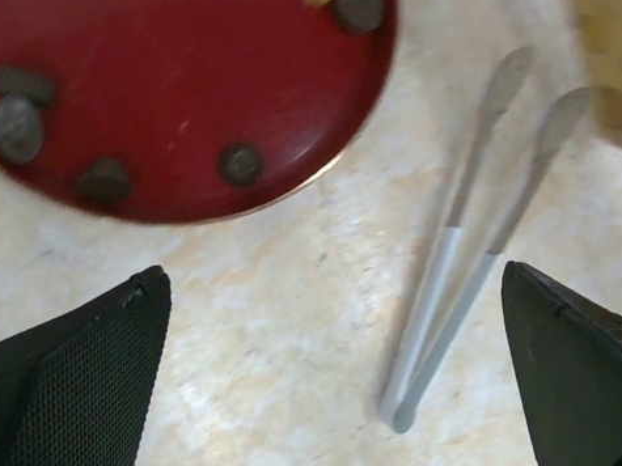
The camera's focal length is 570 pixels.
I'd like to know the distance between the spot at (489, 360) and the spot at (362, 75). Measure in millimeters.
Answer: 232 millimeters.
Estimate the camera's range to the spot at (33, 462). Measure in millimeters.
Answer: 85 millimeters.
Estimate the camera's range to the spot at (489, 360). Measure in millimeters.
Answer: 426 millimeters.
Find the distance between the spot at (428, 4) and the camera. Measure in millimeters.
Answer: 412 millimeters.
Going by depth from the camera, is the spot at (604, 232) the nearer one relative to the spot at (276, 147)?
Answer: Nope.
